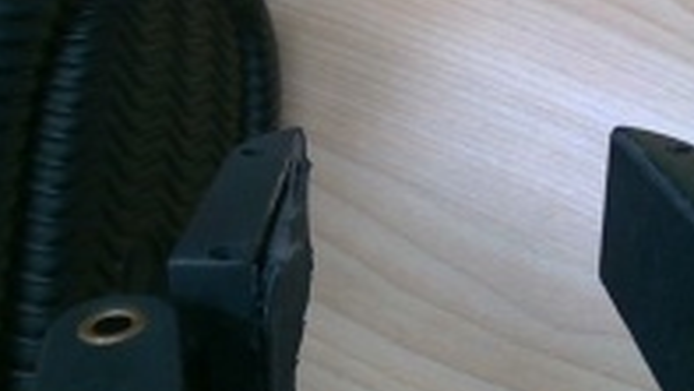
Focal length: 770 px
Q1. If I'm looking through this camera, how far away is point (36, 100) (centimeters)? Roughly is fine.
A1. approximately 14 cm

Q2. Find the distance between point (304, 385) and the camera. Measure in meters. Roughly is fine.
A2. approximately 0.21 m

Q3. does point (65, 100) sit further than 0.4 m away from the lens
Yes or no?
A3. no

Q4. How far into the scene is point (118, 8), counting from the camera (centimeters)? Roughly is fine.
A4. approximately 16 cm

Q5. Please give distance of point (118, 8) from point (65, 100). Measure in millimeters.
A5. approximately 28 mm

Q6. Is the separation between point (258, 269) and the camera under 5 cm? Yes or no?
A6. no

